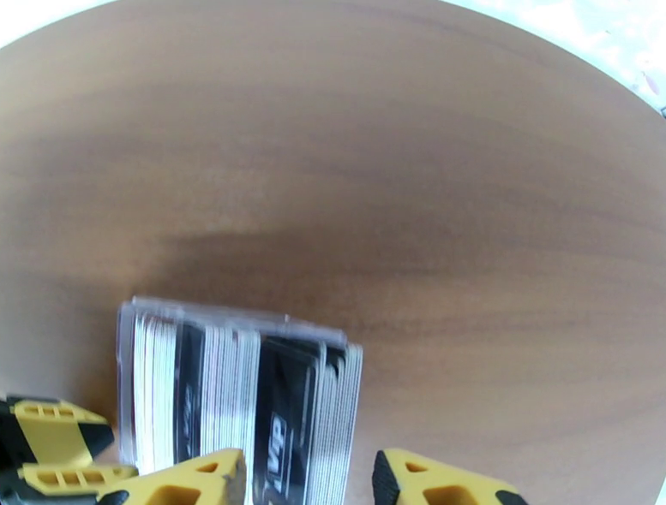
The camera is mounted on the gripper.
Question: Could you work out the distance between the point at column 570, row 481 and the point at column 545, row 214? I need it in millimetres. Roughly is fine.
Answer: 223 mm.

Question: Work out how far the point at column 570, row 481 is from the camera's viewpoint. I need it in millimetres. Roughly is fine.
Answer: 198 mm.

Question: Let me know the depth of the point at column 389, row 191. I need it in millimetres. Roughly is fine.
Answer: 205 mm.

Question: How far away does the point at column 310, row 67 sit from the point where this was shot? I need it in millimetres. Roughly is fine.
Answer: 212 mm.

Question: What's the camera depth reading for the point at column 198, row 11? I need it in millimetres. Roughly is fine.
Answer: 212 mm.

